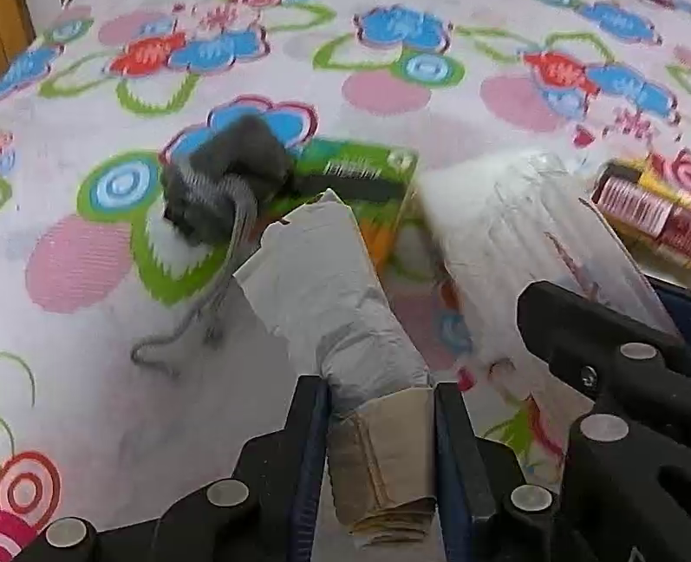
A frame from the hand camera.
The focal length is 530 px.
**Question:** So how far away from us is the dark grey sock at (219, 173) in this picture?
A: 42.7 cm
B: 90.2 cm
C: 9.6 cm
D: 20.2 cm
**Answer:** D

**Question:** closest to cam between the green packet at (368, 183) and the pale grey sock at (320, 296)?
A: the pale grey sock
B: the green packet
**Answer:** A

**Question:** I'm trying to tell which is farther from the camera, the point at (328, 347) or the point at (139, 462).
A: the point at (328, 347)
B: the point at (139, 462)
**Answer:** B

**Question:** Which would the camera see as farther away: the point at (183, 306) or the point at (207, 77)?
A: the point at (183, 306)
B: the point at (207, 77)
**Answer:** B

